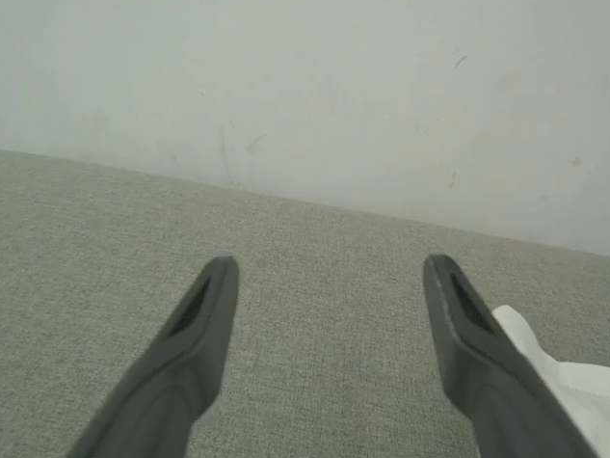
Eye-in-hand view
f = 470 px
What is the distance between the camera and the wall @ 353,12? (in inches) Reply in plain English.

The wall @ 353,12 is at a depth of 17.9 inches.

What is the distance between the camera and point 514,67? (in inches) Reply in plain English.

Point 514,67 is at a depth of 17.9 inches.

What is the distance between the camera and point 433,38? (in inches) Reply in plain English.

Point 433,38 is at a depth of 17.9 inches.

